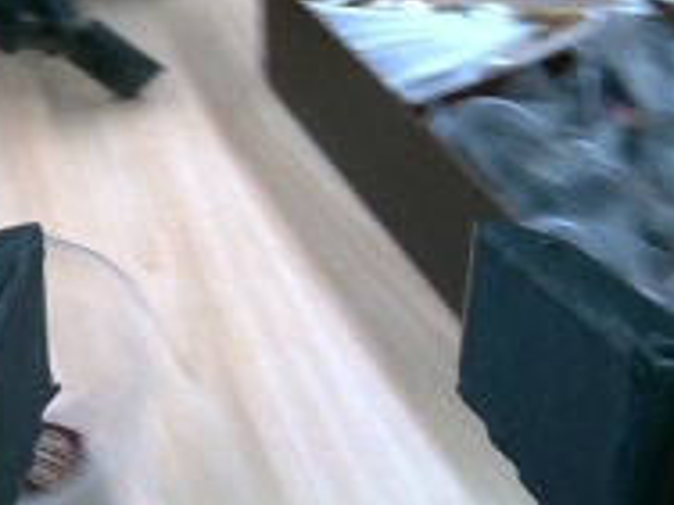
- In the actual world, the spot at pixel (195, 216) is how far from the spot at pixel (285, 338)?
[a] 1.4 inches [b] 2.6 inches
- b
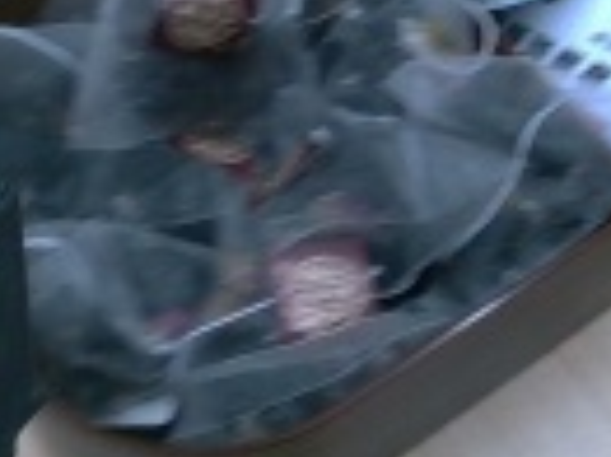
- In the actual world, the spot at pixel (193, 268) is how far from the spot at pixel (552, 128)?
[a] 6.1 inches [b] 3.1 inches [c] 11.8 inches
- b
